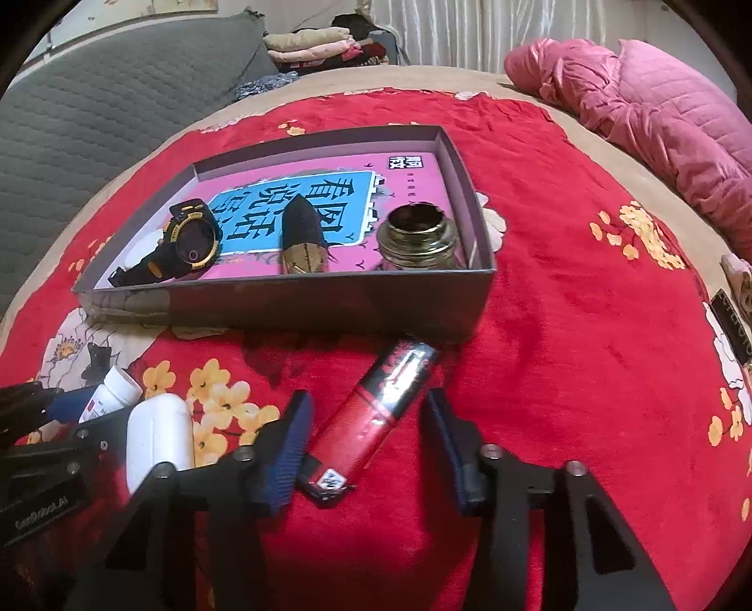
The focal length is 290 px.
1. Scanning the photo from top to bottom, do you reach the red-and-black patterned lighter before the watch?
no
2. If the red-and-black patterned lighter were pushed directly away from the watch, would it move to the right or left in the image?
right
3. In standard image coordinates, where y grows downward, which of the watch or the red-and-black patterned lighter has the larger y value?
the red-and-black patterned lighter
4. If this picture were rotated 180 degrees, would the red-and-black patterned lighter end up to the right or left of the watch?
left
